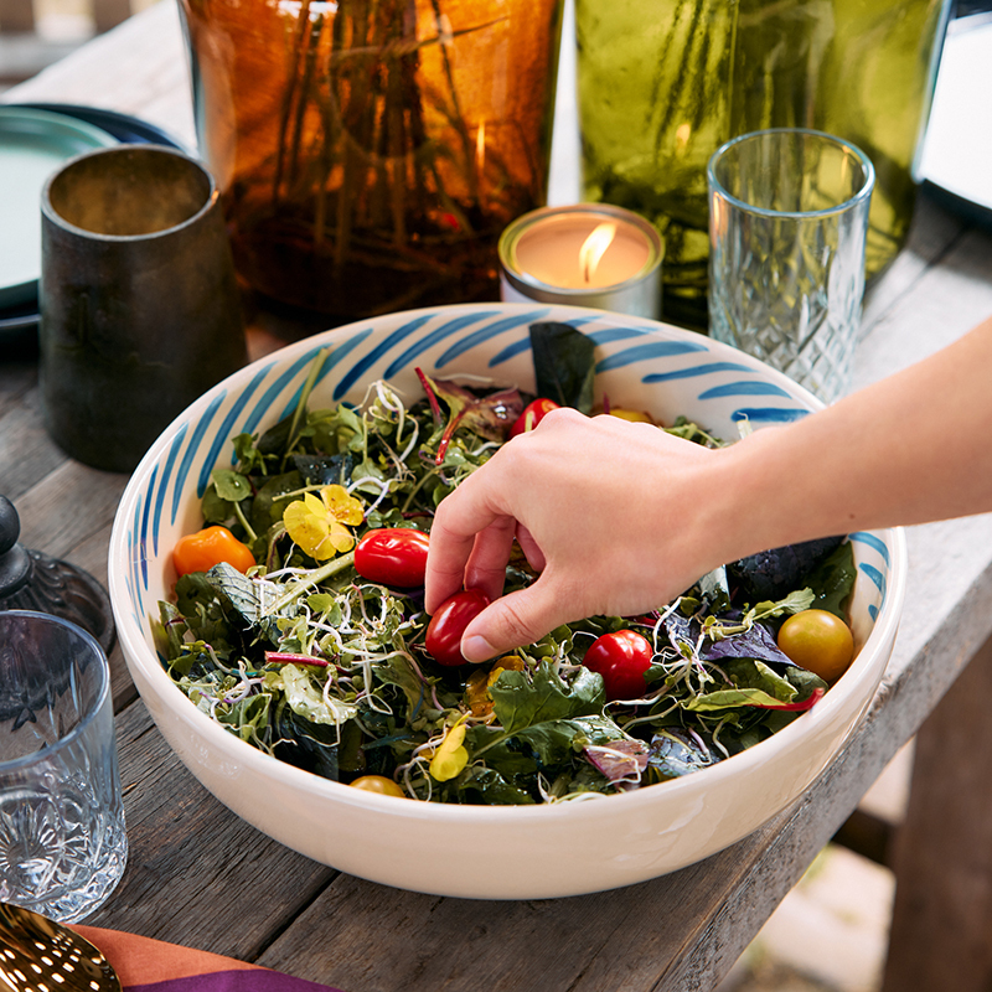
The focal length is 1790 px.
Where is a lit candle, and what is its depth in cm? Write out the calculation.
Location: (583, 259)
Edge pixels: (500, 249), (660, 267)
Span in pixels = √((660 - 500)² + (267 - 249)²) = 161 px
Real span ≈ 7.8 cm
Depth = focal length × real span / span in pixels = 1790 × 7.8 / 161 = 86.7 cm
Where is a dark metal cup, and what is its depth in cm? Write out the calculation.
Location: (132, 299)
Edge pixels: (117, 470), (146, 145)
Span in pixels = √((146 - 117)² + (470 - 145)²) = 326 px
Real span ≈ 15.0 cm
Depth = focal length × real span / span in pixels = 1790 × 15.0 / 326 = 82.4 cm
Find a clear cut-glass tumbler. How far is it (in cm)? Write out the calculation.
Location: (789, 252)
Edge pixels: (781, 128), (801, 383)
Span in pixels = √((801 - 781)² + (383 - 128)²) = 256 px
Real span ≈ 11.9 cm
Depth = focal length × real span / span in pixels = 1790 × 11.9 / 256 = 83.2 cm
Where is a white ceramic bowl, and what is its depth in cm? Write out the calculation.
Location: (487, 831)
Edge pixels: (122, 509), (853, 726)
Span in pixels = √((853 - 122)² + (726 - 509)²) = 763 px
Real span ≈ 27.6 cm
Depth = focal length × real span / span in pixels = 1790 × 27.6 / 763 = 64.7 cm
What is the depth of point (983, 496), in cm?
56.8
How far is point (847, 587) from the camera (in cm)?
73.0
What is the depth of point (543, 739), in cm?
64.6
